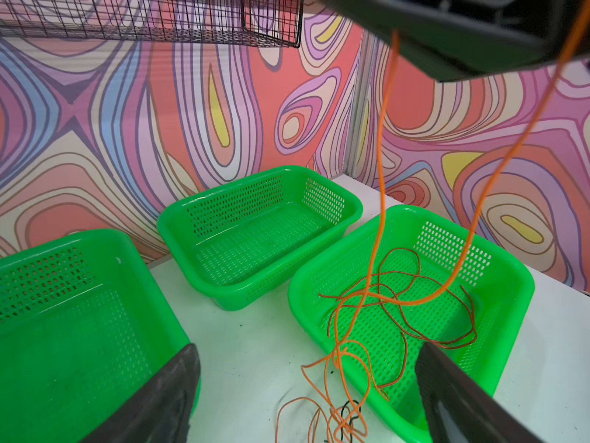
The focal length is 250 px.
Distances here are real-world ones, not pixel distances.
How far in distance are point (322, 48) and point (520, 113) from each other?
47.2 cm

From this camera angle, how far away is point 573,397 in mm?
344

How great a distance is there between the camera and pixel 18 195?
0.380 m

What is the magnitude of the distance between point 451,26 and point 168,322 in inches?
14.44

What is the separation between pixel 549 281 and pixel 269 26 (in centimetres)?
78.4

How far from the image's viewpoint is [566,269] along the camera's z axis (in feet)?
1.773

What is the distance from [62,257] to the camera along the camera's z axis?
1.405 ft

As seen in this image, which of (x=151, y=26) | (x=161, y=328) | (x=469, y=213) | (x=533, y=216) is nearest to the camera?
(x=161, y=328)

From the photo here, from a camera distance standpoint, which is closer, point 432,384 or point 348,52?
point 432,384

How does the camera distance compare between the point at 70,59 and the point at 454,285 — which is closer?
the point at 70,59

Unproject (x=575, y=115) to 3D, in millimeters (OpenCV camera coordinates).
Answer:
(543, -191, 443)

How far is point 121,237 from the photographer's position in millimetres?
436

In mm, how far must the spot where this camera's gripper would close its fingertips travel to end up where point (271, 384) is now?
313

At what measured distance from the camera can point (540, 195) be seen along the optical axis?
0.526 metres

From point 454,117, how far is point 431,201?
22.8 centimetres

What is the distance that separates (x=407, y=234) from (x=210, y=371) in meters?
0.454

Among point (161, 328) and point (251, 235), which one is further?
point (251, 235)

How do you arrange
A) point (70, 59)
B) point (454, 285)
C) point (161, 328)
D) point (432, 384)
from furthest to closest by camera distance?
point (454, 285) → point (70, 59) → point (161, 328) → point (432, 384)

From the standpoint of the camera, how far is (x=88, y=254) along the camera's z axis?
0.447m

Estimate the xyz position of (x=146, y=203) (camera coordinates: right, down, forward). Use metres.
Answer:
(-0.289, -0.033, 0.502)

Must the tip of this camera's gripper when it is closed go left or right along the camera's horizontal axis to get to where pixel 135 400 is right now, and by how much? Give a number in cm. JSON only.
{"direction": "left", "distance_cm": 4.8}

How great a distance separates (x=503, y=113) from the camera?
1.719 feet

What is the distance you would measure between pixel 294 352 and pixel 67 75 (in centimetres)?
49.7

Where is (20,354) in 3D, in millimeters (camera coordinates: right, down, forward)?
(-392, 178, 381)

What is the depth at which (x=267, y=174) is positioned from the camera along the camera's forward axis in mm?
628

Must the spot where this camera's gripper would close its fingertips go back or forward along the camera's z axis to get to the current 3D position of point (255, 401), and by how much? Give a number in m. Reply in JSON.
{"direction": "forward", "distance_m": 0.247}

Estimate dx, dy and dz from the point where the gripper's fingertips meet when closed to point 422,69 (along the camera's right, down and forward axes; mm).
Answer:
(47, -107, 2)
